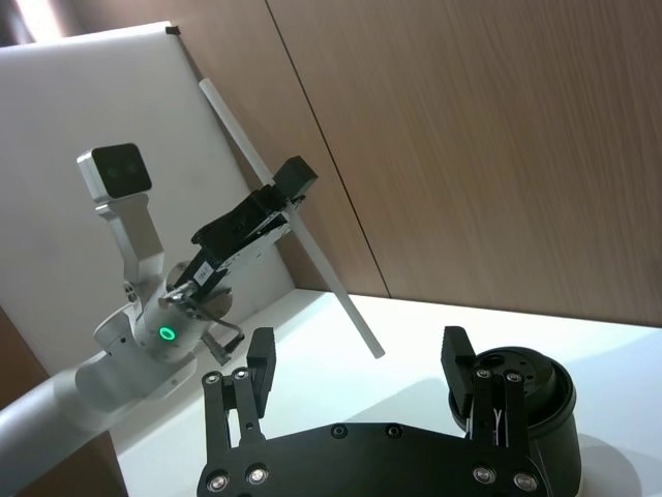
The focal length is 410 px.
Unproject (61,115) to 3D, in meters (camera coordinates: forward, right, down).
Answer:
(0.736, -0.496, -0.244)

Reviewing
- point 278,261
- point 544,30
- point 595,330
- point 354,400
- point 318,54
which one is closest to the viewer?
point 544,30

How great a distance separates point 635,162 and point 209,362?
76.1 cm

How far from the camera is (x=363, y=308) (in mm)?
776

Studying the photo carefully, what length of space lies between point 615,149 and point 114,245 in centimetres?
81.2

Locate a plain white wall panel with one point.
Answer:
[62, 87]

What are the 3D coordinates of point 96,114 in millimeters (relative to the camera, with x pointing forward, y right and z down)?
(771, -452, -257)

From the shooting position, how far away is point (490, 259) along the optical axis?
555mm

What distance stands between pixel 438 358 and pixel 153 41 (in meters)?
0.823

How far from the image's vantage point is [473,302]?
24.34 inches

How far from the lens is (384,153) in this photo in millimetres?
608

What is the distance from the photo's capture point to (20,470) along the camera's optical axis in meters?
0.362

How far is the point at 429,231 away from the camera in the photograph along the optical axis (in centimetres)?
61.6

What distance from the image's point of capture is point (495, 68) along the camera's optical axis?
427mm

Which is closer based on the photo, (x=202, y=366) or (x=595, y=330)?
(x=595, y=330)

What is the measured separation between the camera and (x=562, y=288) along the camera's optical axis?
19.45 inches

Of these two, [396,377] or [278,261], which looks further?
[278,261]

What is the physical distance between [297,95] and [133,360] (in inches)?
19.70
